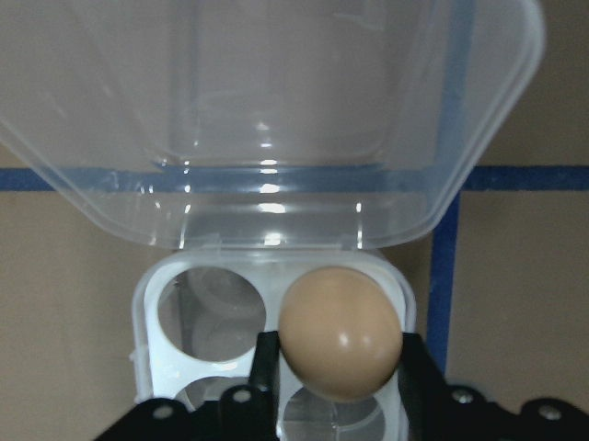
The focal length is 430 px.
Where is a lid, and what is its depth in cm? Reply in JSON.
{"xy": [248, 123], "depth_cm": 17.3}
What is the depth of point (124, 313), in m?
0.196
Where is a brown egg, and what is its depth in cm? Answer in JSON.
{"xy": [340, 333], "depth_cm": 12.9}
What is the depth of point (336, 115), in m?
0.171
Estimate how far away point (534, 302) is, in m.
0.185
